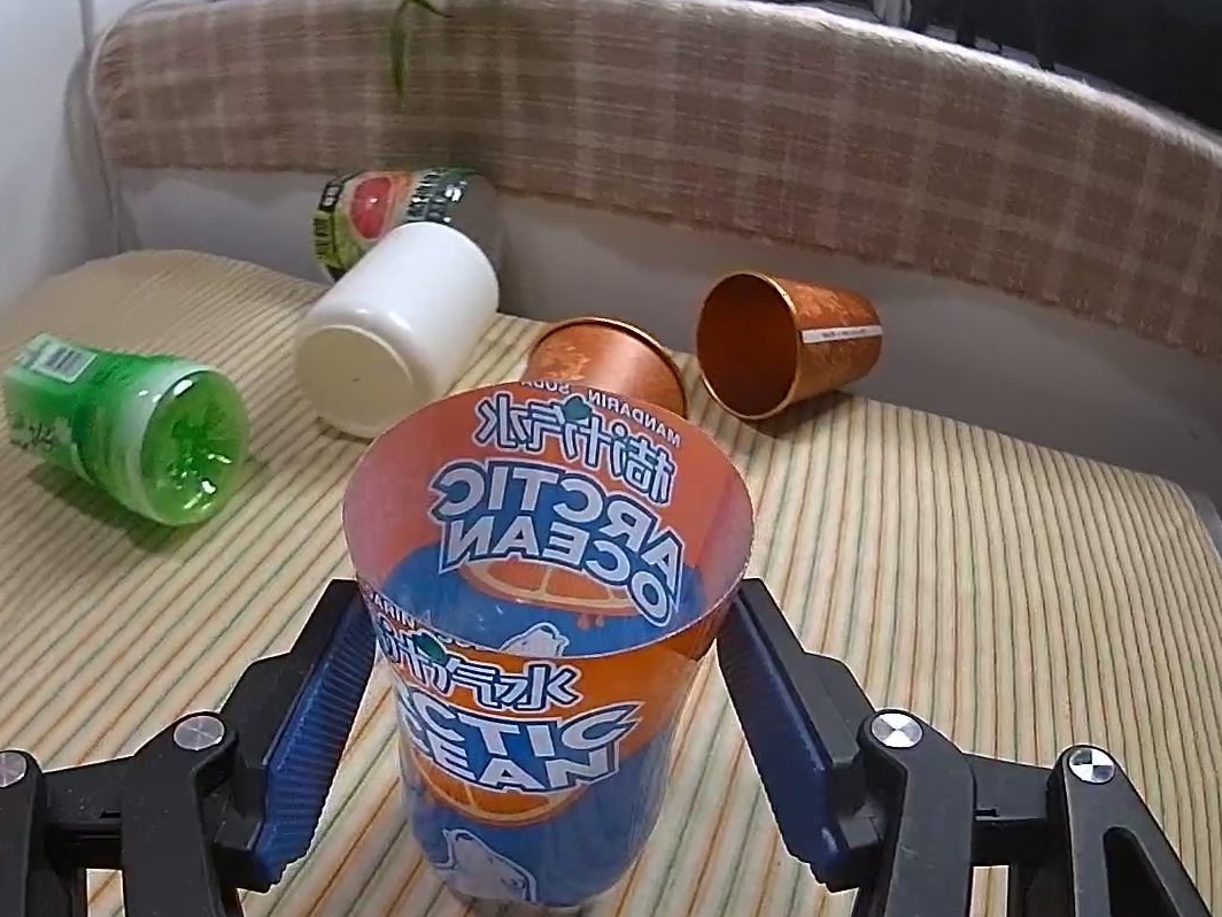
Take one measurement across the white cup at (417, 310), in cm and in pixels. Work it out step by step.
True size ≈ 11.1 cm
Endpoints: (315, 411), (481, 249)
Size in pixels = √((481 − 315)² + (411 − 249)²) = 232 px
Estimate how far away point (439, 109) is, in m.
0.412
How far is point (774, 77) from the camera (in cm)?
33.1
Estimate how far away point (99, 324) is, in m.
0.405
